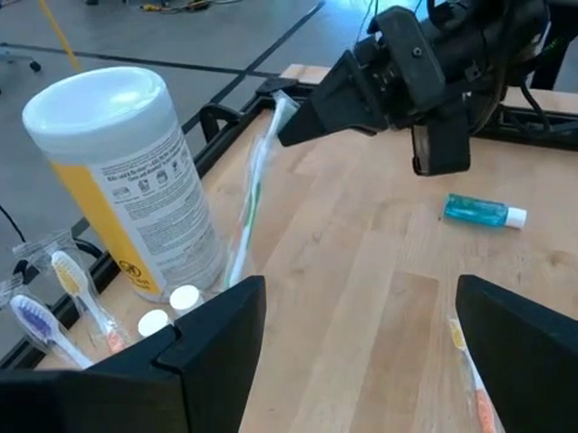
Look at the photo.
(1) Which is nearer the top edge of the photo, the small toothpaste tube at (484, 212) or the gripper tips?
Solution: The small toothpaste tube at (484, 212) is nearer the top of the photo than the gripper tips.
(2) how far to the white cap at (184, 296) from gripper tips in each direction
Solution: Roughly 0.118 m left, 0.103 m down and 0.166 m forward.
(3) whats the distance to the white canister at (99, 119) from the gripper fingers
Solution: It's 0.251 m.
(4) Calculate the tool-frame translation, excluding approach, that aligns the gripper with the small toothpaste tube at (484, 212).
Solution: The sideways and vertical offset from the gripper's axis to the small toothpaste tube at (484, 212) is 0.176 m right and 0.090 m down.
